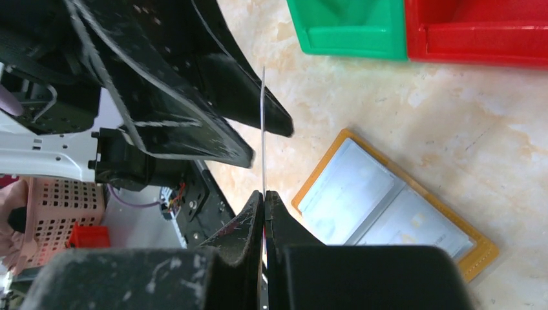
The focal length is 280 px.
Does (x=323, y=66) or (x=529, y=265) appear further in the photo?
(x=323, y=66)

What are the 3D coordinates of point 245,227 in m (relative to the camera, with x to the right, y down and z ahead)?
(-0.009, 0.023, 0.093)

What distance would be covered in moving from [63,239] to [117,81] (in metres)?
0.837

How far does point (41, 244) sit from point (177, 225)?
515mm

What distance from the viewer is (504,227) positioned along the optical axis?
0.187 meters

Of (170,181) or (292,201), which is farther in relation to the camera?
(170,181)

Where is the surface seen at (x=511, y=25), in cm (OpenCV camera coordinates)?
(14.3, -7.9, 16.6)

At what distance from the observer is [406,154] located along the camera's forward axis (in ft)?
0.792

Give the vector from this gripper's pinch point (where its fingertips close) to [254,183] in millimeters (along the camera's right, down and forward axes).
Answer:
(-23, 15, 230)

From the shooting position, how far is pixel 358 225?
0.817 feet

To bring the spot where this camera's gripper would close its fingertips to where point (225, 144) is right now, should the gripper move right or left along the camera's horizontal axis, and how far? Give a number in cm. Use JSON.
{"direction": "left", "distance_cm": 2.3}

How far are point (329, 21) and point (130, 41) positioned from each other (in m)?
0.211

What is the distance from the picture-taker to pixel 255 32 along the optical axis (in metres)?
0.432

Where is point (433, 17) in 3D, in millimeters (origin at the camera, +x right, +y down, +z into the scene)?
(116, -102, 202)

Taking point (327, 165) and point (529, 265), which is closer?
point (529, 265)

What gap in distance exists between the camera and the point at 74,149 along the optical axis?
378 millimetres

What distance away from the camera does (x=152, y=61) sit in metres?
0.148

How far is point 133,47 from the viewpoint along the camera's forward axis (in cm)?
14.5

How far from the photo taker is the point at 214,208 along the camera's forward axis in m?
0.433

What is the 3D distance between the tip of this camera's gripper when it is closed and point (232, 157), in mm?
29

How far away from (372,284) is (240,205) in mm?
370

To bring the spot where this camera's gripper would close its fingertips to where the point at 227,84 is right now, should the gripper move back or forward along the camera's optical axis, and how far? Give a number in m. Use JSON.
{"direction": "forward", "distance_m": 0.034}

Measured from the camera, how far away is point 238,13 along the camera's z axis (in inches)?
18.86

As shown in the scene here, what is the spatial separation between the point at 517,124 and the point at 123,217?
769 mm

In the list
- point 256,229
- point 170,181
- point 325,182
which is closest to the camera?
point 256,229

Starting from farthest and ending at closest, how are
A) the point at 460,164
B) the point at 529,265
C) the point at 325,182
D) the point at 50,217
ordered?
1. the point at 50,217
2. the point at 325,182
3. the point at 460,164
4. the point at 529,265

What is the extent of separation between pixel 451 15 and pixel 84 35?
0.254 metres
